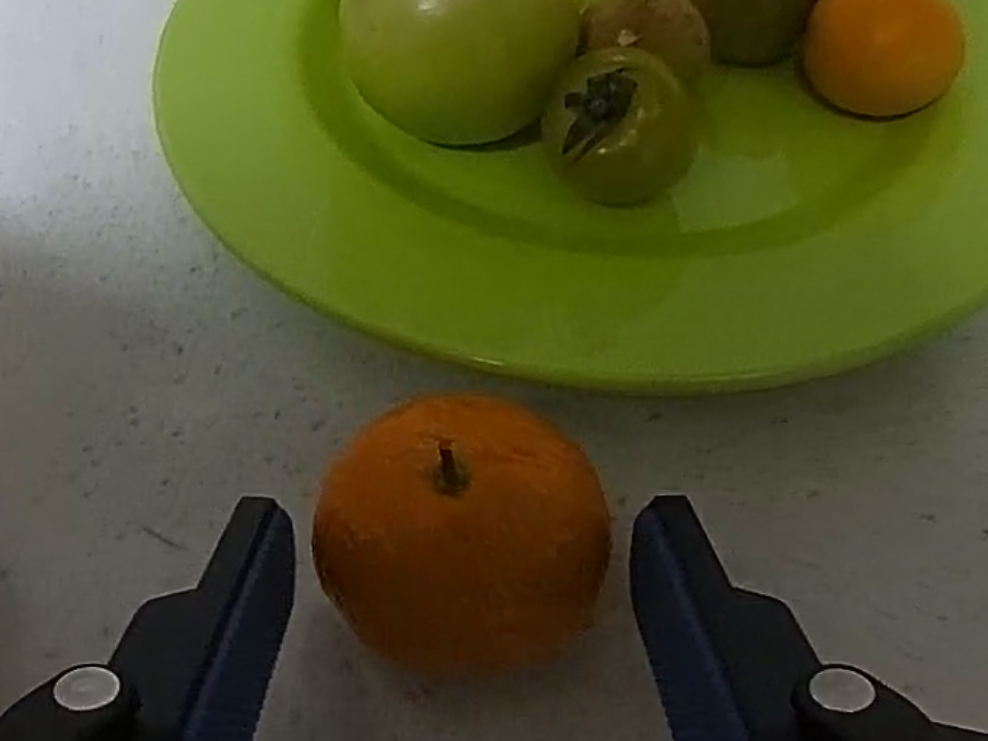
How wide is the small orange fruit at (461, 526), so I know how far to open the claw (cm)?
4 cm.
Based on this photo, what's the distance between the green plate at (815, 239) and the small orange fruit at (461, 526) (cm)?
9 cm.
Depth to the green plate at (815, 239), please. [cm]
16 cm.
